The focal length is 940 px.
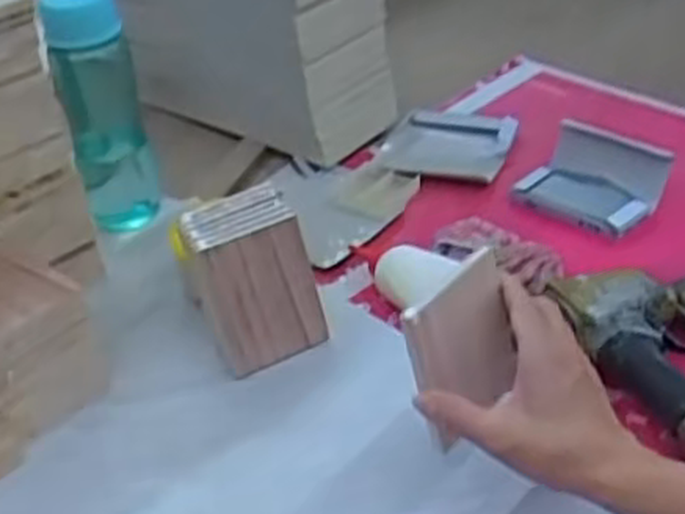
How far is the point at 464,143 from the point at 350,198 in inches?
6.49

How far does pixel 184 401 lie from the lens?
0.736 m

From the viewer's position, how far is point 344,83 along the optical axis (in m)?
1.021

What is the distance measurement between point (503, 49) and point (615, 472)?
93.0 cm

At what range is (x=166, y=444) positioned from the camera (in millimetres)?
699

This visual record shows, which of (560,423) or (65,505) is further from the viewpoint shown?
(65,505)

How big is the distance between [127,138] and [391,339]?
0.333 meters

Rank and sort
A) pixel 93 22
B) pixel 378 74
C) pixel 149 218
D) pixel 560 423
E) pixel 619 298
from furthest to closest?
pixel 378 74 > pixel 149 218 > pixel 93 22 > pixel 619 298 > pixel 560 423

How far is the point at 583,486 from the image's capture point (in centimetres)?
53.4

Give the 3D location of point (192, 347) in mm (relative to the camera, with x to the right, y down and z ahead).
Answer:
(-127, 76, 792)

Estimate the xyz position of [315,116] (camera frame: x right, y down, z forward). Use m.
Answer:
(-0.029, -0.151, 1.016)

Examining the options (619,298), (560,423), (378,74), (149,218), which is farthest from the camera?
(378,74)

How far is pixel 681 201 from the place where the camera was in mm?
904

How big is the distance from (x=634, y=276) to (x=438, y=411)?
0.261 m

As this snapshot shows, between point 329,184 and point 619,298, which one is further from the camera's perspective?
point 329,184

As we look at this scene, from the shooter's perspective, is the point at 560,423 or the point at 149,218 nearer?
the point at 560,423

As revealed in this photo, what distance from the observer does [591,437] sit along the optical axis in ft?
1.800

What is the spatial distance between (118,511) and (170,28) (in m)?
0.617

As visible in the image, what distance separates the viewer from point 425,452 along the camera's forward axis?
67.8 cm

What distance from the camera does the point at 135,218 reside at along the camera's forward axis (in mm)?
943

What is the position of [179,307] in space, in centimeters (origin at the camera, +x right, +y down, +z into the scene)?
(-14.5, 4.5, 83.5)

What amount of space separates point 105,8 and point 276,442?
0.407 metres

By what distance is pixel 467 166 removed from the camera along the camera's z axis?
1.018 meters
